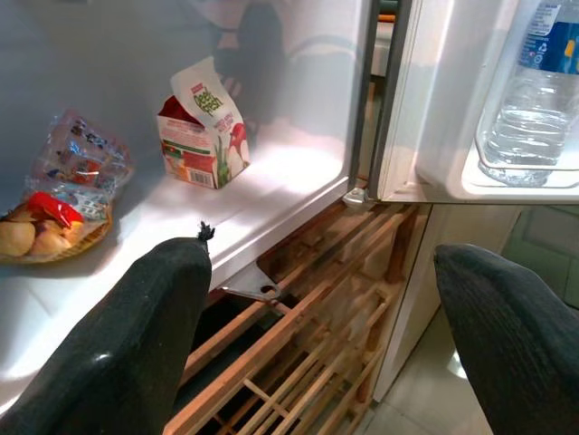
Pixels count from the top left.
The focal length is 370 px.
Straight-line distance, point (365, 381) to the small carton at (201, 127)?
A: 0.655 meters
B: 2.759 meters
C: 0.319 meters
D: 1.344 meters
A: 0.655 meters
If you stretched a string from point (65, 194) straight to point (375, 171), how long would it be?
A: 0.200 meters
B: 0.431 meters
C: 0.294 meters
C: 0.294 meters
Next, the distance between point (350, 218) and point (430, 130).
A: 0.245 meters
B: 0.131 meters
B: 0.131 meters
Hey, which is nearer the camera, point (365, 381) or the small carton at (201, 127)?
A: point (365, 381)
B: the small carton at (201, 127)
B: the small carton at (201, 127)
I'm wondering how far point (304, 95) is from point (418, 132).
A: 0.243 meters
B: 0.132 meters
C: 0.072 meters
B: 0.132 meters
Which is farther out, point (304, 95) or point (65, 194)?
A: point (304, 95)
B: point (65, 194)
A: point (304, 95)
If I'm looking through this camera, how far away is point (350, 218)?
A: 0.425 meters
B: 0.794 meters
A: 0.425 meters
